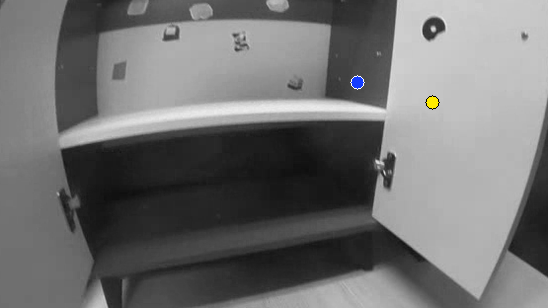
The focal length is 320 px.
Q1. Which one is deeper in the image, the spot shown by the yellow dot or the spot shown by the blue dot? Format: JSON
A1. {"estimate": "spot shown by the blue dot"}

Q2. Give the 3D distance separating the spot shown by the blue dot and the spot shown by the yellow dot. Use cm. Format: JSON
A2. {"estimate_cm": 23.5}

